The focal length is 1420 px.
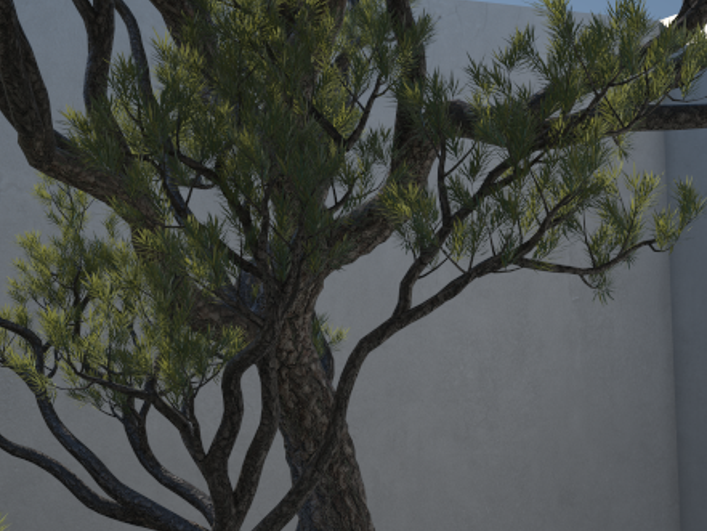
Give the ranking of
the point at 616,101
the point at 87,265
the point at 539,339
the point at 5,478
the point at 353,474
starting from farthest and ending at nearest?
the point at 539,339 → the point at 5,478 → the point at 87,265 → the point at 353,474 → the point at 616,101

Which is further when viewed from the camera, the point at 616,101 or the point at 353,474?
the point at 353,474

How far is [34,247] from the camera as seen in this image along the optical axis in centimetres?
286

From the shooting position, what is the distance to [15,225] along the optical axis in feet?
16.7

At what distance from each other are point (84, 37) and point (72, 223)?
2.48 metres

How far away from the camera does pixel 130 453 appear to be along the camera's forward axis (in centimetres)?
521

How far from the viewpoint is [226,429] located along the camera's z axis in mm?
1861

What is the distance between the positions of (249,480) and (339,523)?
21.1 inches

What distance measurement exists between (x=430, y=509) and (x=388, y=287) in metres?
0.92

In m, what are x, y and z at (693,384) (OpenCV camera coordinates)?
(1.52, 0.53, 6.26)

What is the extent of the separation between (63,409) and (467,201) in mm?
3603

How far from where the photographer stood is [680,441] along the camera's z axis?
6334mm

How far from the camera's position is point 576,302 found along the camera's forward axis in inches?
243

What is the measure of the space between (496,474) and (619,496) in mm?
664

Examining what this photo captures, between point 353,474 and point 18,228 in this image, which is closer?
point 353,474

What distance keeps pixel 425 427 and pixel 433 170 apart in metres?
1.06

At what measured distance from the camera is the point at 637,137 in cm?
638

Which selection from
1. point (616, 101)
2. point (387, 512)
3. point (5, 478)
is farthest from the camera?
point (387, 512)

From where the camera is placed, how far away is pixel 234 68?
1.82 meters

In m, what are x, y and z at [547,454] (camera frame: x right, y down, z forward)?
(0.84, 0.81, 6.03)

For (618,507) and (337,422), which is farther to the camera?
(618,507)

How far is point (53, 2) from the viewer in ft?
17.2

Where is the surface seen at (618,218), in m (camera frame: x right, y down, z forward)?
(0.33, -0.06, 1.76)
